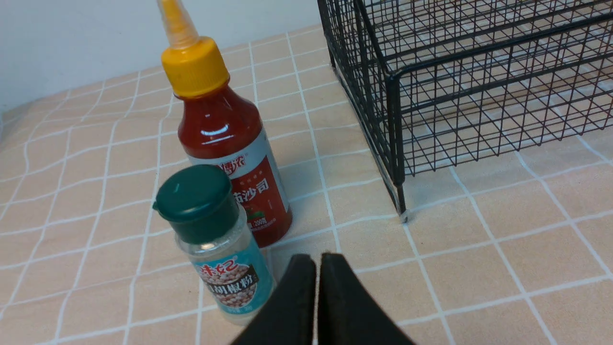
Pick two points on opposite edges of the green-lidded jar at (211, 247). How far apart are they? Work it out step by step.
Real size ~ 3.3 cm
Opposite edges: (191, 261), (247, 224)
Apparent size = sqrt((247 - 191)**2 + (261 - 224)**2) = 67 px
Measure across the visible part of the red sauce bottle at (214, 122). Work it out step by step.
Real size ~ 4.7 cm
Opposite edges: (179, 139), (252, 104)
Apparent size = sqrt((252 - 179)**2 + (139 - 104)**2) = 81 px
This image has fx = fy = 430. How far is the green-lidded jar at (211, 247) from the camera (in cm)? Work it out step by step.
Depth = focal length * real size / apparent size = 430 * 3.3 / 67 = 21.2 cm
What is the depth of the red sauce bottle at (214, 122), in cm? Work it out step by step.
Depth = focal length * real size / apparent size = 430 * 4.7 / 81 = 25.0 cm
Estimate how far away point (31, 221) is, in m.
0.370
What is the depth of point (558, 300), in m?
0.233
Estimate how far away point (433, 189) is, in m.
0.307
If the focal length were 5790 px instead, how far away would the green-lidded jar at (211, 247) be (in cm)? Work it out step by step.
Depth = focal length * real size / apparent size = 5790 * 3.3 / 67 = 285.2 cm
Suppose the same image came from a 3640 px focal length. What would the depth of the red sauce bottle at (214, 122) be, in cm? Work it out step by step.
Depth = focal length * real size / apparent size = 3640 * 4.7 / 81 = 211.2 cm
